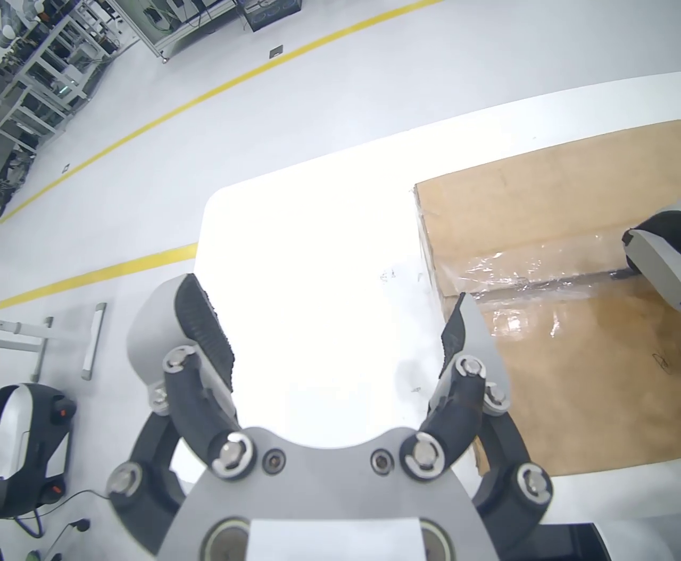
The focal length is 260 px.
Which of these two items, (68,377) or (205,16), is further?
(205,16)

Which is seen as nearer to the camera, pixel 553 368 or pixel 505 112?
pixel 553 368

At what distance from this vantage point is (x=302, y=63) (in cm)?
167.2

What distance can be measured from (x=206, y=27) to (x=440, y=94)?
2819 millimetres

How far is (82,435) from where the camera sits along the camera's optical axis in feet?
4.291

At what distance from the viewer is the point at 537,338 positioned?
17.2 centimetres

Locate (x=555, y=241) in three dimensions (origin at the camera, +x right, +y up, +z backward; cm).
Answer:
(17.1, 3.1, -18.6)

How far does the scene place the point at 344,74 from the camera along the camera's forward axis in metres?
1.499

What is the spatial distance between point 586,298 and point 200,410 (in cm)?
23.8

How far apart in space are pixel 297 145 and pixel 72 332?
6.362 feet

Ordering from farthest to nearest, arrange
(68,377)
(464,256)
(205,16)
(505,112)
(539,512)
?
1. (205,16)
2. (68,377)
3. (505,112)
4. (464,256)
5. (539,512)

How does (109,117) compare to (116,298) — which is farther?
(109,117)

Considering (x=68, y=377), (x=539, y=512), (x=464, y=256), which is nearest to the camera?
(x=539, y=512)

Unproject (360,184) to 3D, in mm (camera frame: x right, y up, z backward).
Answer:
(53, 180, -463)

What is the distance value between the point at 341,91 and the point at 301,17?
108.9 centimetres

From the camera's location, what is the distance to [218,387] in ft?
0.290

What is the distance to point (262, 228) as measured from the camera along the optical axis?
20.20 inches

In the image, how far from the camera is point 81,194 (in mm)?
2227

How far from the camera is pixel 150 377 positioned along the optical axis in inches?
3.39

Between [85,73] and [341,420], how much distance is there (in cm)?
541.1

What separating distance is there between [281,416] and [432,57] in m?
1.820

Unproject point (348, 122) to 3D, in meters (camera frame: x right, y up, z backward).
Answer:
(0.092, 0.874, -1.363)

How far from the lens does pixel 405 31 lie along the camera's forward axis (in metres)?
1.444
